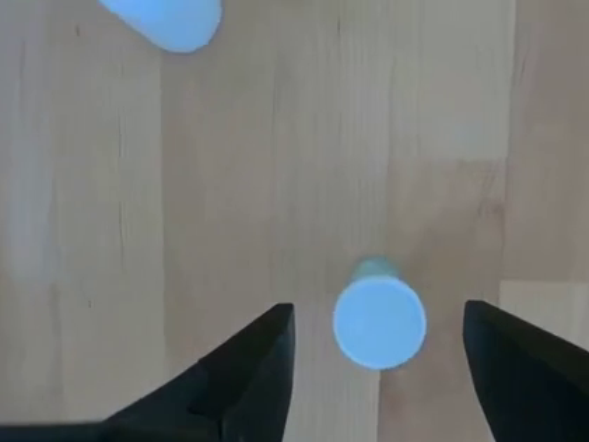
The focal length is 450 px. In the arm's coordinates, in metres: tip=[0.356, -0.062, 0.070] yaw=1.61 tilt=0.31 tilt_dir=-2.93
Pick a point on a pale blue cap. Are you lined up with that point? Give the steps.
Pale blue cap: at (378, 312)
Where the gripper would land: (382, 313)
Error right in the image ~ -0.001 m
Error up in the image ~ 0.000 m
Image right, in the arm's axes = (cos(yaw), sin(yaw)) = (cos(1.61), sin(1.61)) = (-0.039, 0.999)
Image up, in the arm's axes = (-sin(yaw), cos(yaw)) = (-0.999, -0.039)
Move = error right * image right + error up * image up = -0.001 * (-0.039, 0.999) + 0.000 * (-0.999, -0.039) = (0.000, -0.001) m
New position = tip + move = (0.356, -0.062) + (0.000, -0.001) = (0.356, -0.063) m
Length of the move = sqrt(0.000**2 + (-0.001)**2) = 0.001 m
Lined up (within 0.02 m)? 0.001 < 0.02, so yes
